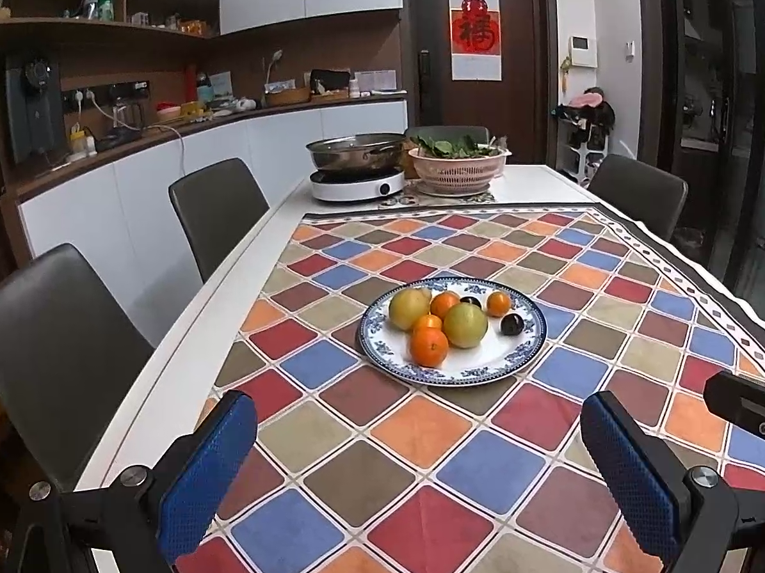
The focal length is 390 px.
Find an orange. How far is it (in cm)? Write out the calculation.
Location: (428, 345)
Opposite edges: (429, 327), (429, 367)
Span in pixels = 367 − 327 = 40 px
True span ≈ 4.1 cm
Distance = focal length × true span / span in pixels = 390 × 4.1 / 40 = 40.0 cm
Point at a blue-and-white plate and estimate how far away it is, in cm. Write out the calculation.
Location: (499, 354)
Opposite edges: (359, 331), (546, 331)
Span in pixels = 546 − 359 = 187 px
True span ≈ 21.6 cm
Distance = focal length × true span / span in pixels = 390 × 21.6 / 187 = 45.0 cm
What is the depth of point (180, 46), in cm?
157.4
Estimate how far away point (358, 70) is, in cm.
206.1
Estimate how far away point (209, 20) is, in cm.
166.0
